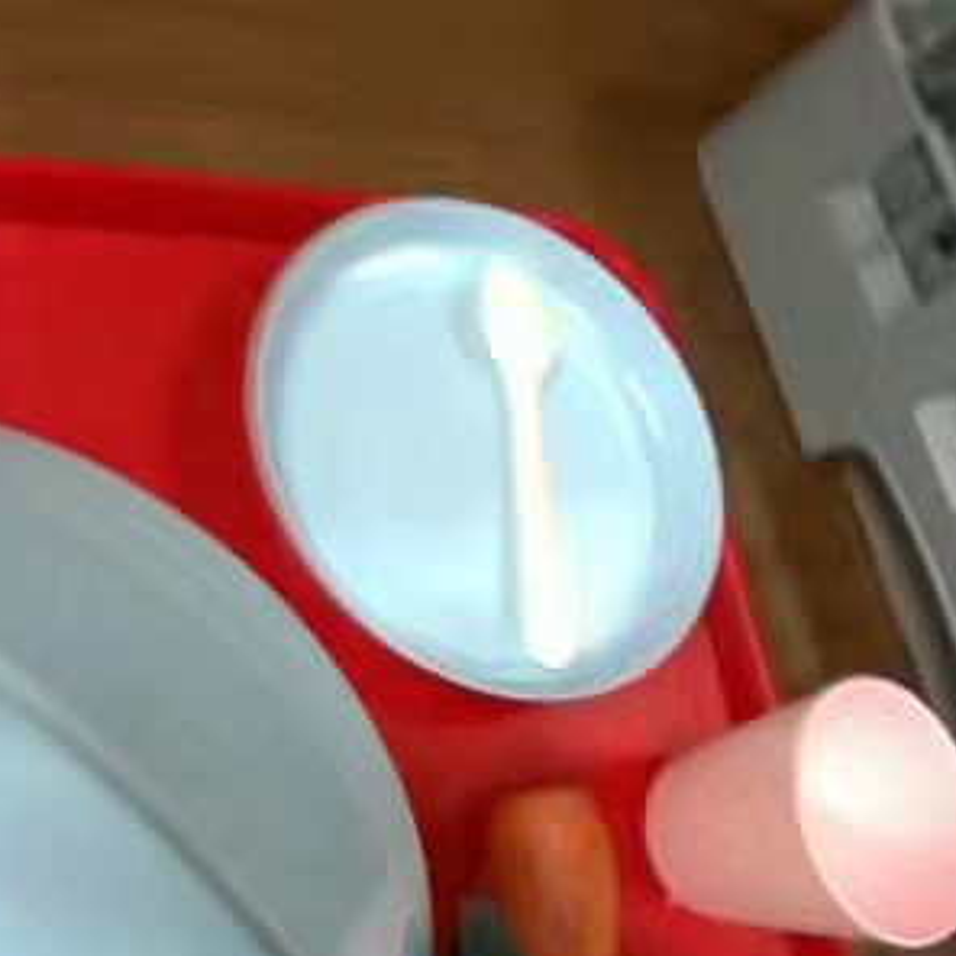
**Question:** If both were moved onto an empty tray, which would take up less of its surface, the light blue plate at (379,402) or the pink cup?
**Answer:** The pink cup

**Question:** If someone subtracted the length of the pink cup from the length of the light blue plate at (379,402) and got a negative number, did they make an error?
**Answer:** Yes

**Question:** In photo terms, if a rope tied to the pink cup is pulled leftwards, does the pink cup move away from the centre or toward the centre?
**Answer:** Toward the centre

